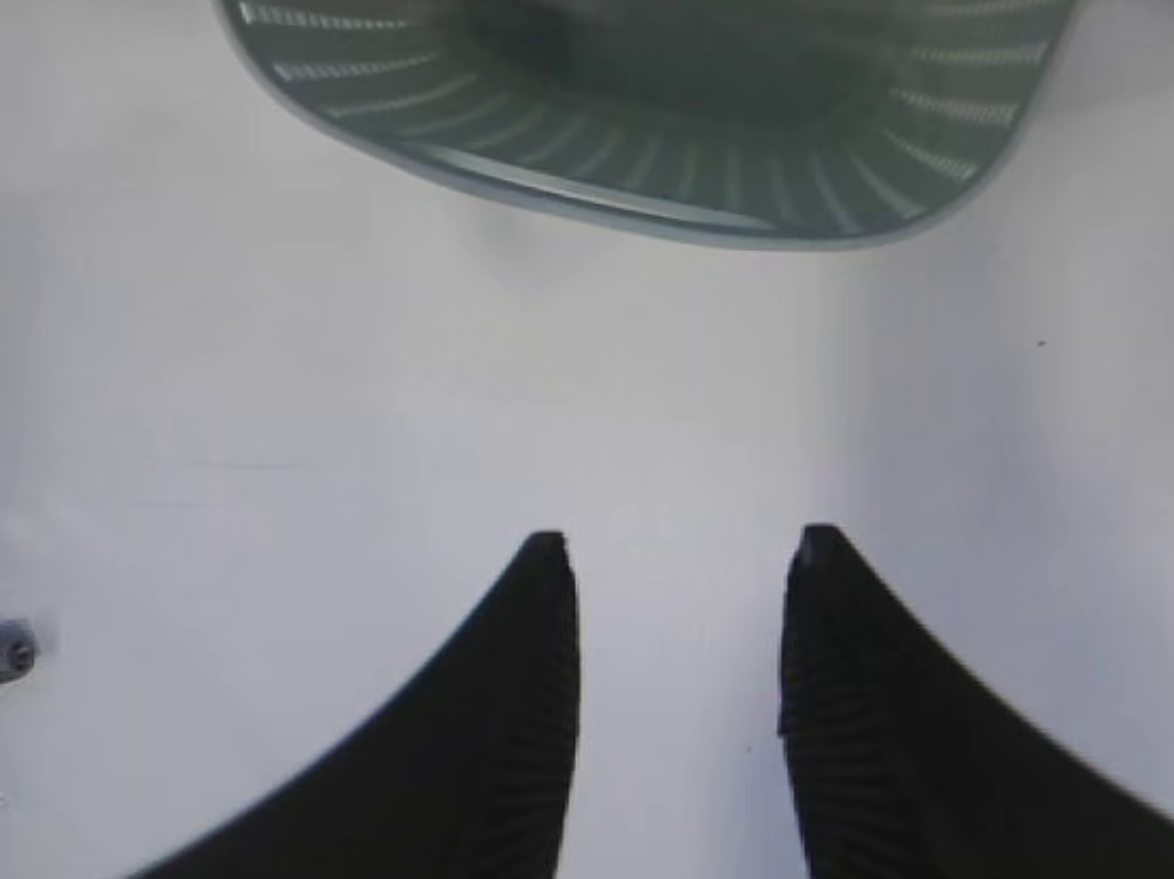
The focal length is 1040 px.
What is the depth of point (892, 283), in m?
0.275
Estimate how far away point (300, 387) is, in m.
0.289
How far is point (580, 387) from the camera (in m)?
0.285
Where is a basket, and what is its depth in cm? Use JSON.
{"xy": [635, 166], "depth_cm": 22.9}
